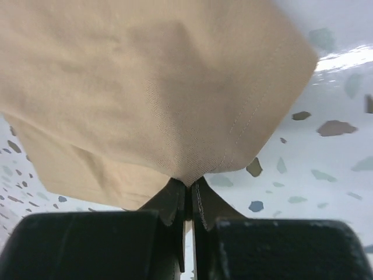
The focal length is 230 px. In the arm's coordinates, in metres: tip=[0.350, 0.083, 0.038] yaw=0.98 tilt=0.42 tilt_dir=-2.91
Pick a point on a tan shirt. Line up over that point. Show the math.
Tan shirt: at (146, 87)
Where the gripper would land: (202, 145)
Offset right in the image ≈ -0.033 m
Offset up in the image ≈ 0.047 m
Image right, in the arm's axes = (cos(yaw), sin(yaw)) = (cos(0.98), sin(0.98)) = (0.557, 0.830)
Image up, in the arm's axes = (-sin(yaw), cos(yaw)) = (-0.830, 0.557)
Move = offset right × image right + offset up × image up = -0.033 × (0.557, 0.830) + 0.047 × (-0.830, 0.557) = (-0.057, -0.001) m
Goal = tip + move = (0.350, 0.083) + (-0.057, -0.001) = (0.293, 0.082) m
Length of the move = √((-0.057)² + (-0.001)²) = 0.057 m
Lined up to begin with (within 0.02 m)? 0.057 ≥ 0.02, so no
